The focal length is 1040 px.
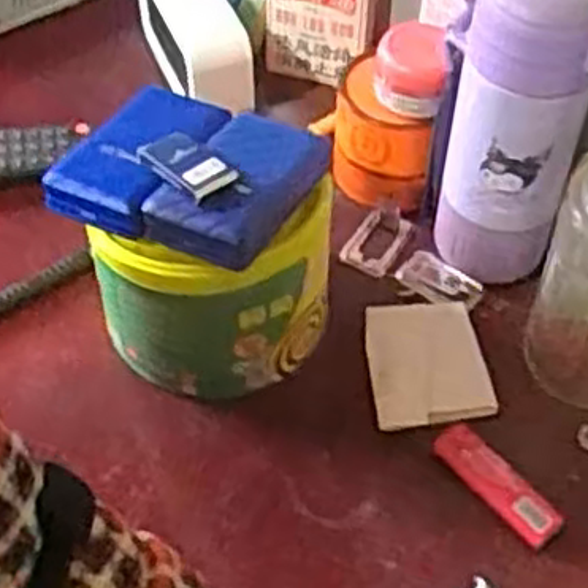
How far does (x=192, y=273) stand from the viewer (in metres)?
0.533

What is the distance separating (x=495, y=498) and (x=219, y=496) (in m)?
0.147

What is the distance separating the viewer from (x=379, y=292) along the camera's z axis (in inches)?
26.22

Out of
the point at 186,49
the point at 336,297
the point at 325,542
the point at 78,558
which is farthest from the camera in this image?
the point at 186,49

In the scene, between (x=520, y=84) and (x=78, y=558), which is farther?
(x=520, y=84)

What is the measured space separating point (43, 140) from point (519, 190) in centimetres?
33.2

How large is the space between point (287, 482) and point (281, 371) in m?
0.068

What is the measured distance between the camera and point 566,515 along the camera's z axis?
56.6 centimetres

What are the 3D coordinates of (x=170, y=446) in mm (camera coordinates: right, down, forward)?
(-69, 84, 585)

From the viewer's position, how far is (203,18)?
2.385 feet

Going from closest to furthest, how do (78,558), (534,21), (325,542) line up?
1. (78,558)
2. (534,21)
3. (325,542)

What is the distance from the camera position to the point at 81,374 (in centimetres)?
60.9

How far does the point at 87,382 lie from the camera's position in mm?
607

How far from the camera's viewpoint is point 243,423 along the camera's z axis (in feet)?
1.975

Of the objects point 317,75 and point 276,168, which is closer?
point 276,168

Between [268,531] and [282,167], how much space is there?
0.630ft

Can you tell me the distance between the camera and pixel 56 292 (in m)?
0.647

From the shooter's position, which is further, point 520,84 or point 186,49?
point 186,49

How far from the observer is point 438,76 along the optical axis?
0.612m

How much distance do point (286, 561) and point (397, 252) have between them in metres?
0.228

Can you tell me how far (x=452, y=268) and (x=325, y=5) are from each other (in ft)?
0.705

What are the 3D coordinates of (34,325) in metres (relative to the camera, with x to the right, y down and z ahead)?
(-0.157, 0.019, 0.627)

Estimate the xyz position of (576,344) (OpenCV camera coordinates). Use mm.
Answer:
(165, 29, 618)
